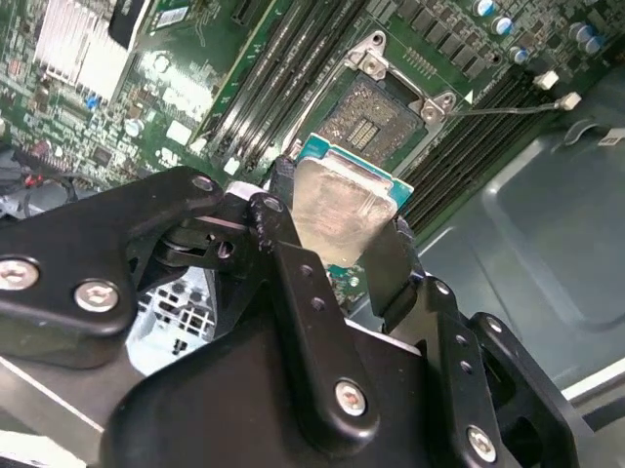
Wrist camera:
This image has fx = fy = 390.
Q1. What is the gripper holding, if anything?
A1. The gripper is holding a CPU with a silver metal top.

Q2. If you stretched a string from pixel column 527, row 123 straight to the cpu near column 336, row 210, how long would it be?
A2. 6.5 inches.

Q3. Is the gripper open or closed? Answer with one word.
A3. Closed

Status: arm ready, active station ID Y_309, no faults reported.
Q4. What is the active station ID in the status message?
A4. Y_309

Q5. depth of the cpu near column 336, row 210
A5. 5.8 inches.

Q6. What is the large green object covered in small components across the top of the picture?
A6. A circuit board

